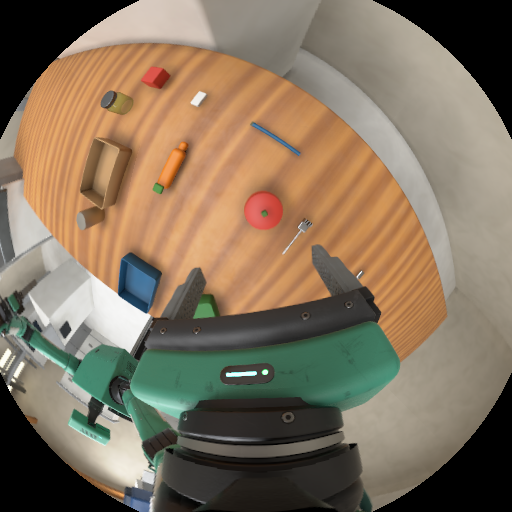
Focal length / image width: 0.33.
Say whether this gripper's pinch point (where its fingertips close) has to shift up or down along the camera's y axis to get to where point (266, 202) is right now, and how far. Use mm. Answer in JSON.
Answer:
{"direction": "up", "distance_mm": 117}

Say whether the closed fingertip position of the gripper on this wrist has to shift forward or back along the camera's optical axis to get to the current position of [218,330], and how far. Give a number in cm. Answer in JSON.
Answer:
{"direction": "back", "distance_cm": 9.5}

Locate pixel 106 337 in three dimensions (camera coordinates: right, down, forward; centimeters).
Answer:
(-312.9, 170.6, 226.6)

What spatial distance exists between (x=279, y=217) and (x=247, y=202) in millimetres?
74

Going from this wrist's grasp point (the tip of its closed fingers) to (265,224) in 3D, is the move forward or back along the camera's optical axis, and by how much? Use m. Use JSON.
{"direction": "forward", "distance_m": 0.188}

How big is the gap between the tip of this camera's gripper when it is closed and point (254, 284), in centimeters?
34.6

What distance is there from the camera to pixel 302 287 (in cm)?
51.0

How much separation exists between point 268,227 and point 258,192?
0.08 metres

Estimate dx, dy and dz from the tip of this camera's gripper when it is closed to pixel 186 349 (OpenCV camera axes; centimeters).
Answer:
(-3.1, 3.3, -10.1)

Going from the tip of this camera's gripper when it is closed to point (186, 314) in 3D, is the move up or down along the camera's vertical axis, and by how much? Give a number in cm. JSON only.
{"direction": "down", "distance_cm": 3.5}

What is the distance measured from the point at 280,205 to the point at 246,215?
0.244 feet

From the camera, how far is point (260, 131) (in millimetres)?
318

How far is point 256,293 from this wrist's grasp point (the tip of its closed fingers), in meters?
0.37

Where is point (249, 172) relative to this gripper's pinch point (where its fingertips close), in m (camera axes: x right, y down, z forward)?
(-0.015, -0.204, 0.199)

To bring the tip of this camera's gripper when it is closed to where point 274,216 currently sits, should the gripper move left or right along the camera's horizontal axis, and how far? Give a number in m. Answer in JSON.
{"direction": "right", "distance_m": 0.038}

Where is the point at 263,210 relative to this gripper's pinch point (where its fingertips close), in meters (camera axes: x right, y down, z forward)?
(0.015, -0.101, 0.168)

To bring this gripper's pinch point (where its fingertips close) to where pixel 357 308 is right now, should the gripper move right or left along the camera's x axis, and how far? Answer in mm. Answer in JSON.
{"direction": "right", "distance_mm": 44}

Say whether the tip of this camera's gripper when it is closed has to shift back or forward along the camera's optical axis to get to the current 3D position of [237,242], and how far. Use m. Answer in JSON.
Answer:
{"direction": "forward", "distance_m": 0.277}

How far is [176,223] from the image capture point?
41.4 cm

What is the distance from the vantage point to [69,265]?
4.465 feet
